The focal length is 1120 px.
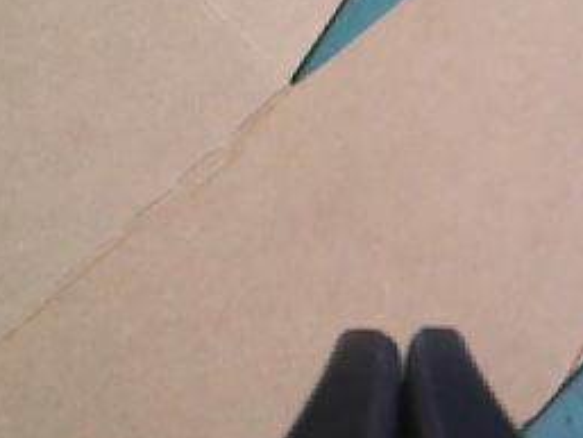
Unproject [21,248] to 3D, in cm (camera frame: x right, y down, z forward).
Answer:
(-6.4, 0.7, 27.5)

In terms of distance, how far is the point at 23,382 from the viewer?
26.2 centimetres

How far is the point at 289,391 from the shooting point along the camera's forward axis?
0.831 ft

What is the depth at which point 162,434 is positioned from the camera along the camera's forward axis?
254 mm

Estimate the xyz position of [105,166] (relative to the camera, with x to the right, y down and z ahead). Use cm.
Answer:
(-4.5, -1.3, 28.0)

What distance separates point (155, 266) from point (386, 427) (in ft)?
0.577

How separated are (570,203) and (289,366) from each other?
0.075 m

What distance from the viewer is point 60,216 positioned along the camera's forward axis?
0.907ft

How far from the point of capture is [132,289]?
0.267m

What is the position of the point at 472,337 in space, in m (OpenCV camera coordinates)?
(0.041, 0.026, 0.252)

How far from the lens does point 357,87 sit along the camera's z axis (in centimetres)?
28.0

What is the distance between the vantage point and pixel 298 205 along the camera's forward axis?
0.270 m

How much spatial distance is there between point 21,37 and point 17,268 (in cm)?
6.4

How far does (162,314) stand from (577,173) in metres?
0.103

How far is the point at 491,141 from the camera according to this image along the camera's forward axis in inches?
10.60

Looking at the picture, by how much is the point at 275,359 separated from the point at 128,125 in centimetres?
7.1

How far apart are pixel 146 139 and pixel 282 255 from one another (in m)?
0.047

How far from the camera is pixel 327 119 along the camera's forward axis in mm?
278
